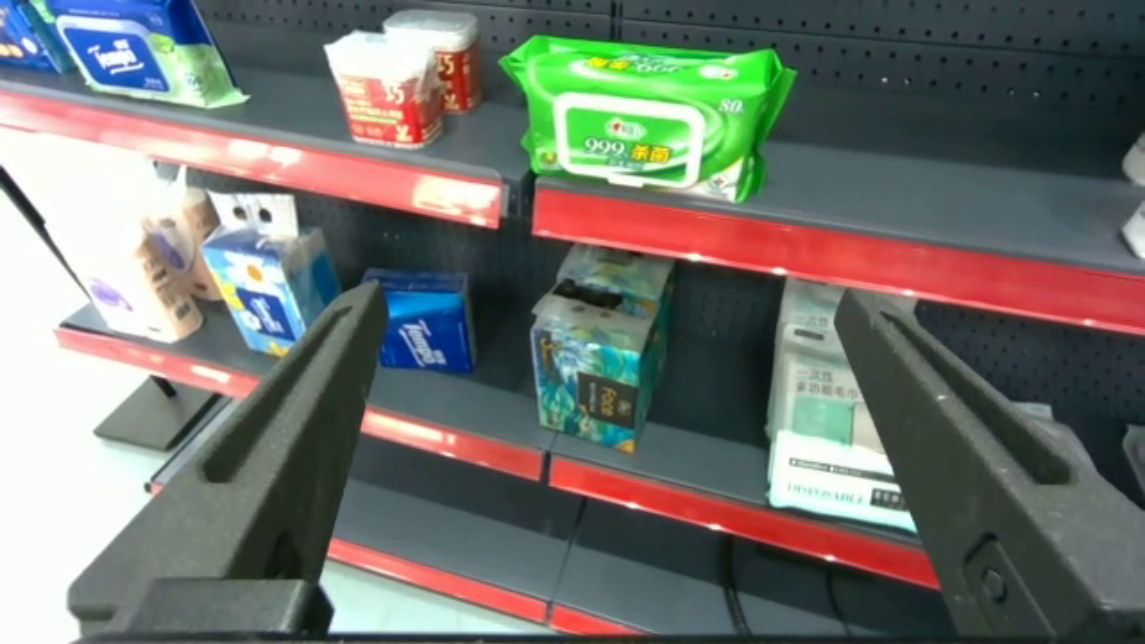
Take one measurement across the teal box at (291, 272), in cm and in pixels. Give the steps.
Physical span ≈ 14.5 cm
Opposite edges: (228, 303), (328, 255)
Span in the image = √((328 − 228)² + (303 − 255)²) = 111 px
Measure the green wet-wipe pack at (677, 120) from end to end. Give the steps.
Physical span ≈ 17.9 cm
Opposite edges: (530, 111), (770, 127)
Span in the image = √((770 − 530)² + (127 − 111)²) = 241 px
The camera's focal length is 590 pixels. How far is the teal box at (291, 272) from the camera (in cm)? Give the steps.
Distance from the camera = focal length × physical span ÷ span in the image = 590 × 14.5 ÷ 111 = 77.1 cm
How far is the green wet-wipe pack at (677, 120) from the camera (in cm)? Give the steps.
Distance from the camera = focal length × physical span ÷ span in the image = 590 × 17.9 ÷ 241 = 43.8 cm
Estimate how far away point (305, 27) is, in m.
0.751
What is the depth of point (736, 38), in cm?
63.6
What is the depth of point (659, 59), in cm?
44.2
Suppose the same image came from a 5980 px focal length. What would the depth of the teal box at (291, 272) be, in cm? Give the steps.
Distance from the camera = focal length × physical span ÷ span in the image = 5980 × 14.5 ÷ 111 = 781.2 cm
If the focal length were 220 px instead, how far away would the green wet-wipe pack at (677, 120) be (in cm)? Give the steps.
Distance from the camera = focal length × physical span ÷ span in the image = 220 × 17.9 ÷ 241 = 16.3 cm
